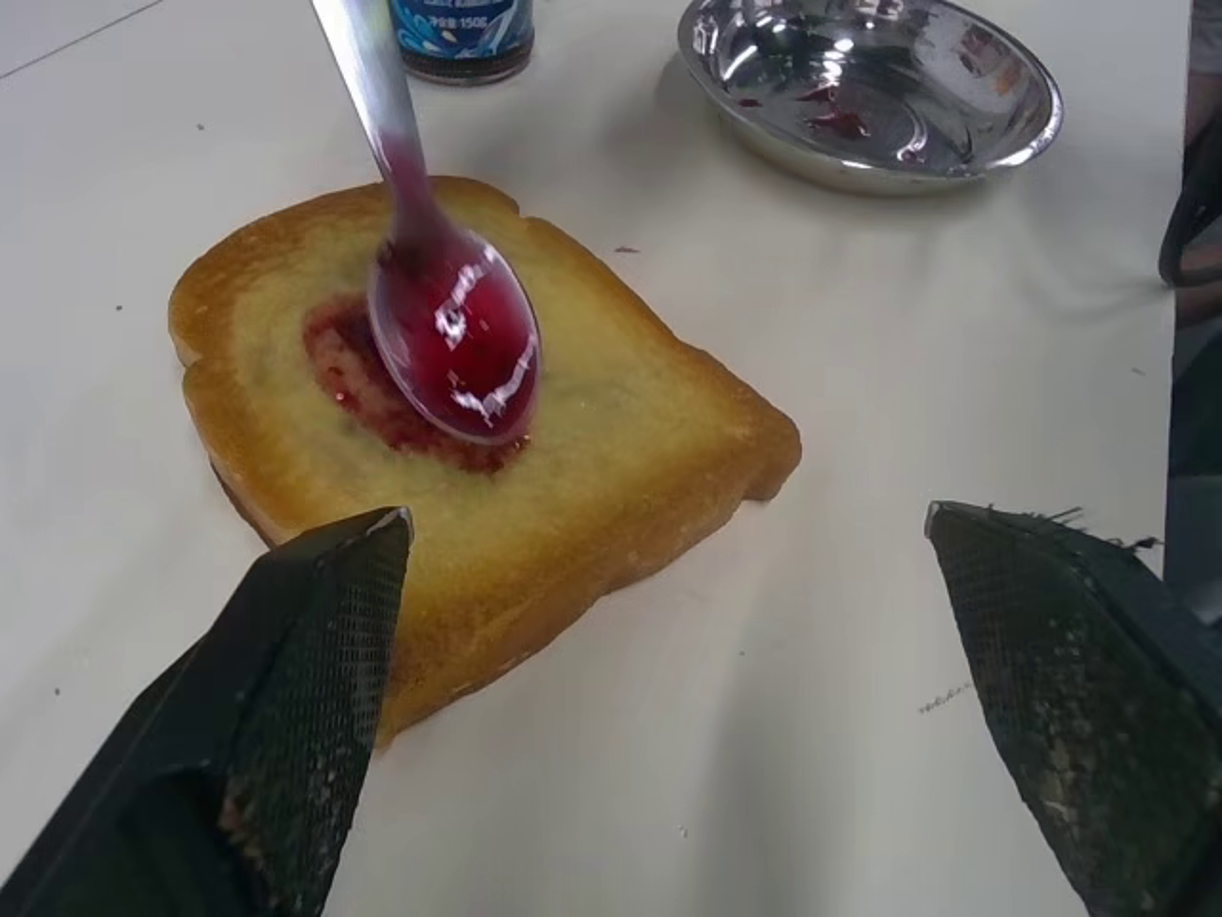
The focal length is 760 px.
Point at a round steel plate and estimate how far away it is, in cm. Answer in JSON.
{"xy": [867, 98], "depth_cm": 29.4}
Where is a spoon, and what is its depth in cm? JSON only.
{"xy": [434, 287], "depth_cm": 13.9}
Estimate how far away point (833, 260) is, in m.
0.244
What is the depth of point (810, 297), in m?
0.234
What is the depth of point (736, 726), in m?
0.155
